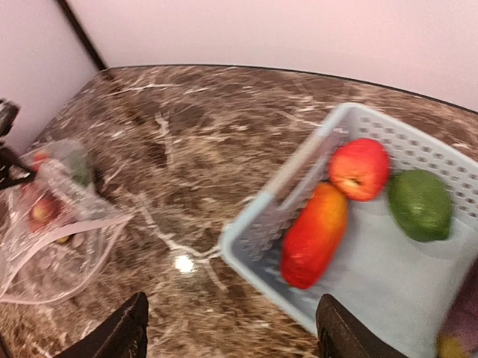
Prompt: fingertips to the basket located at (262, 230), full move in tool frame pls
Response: Right: 2.6 cm / down: 5.1 cm / forward: 12.1 cm.

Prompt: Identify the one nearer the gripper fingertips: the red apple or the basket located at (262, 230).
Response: The basket.

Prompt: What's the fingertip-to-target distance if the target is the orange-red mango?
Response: 14.5 cm.

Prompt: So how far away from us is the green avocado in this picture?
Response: 19.2 cm.

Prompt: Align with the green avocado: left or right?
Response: Right.

